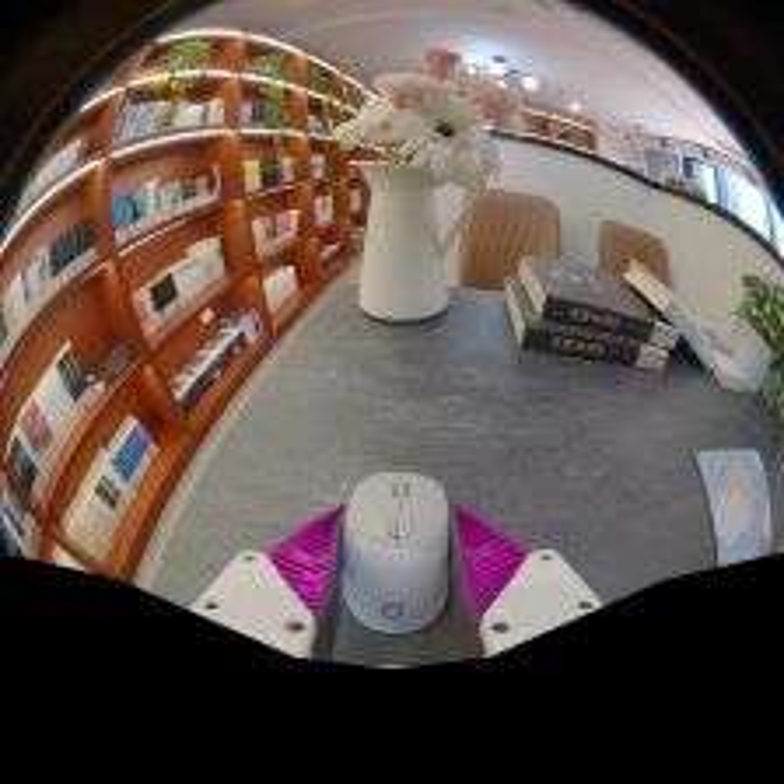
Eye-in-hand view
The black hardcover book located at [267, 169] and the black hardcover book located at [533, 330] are 201.0 centimeters apart.
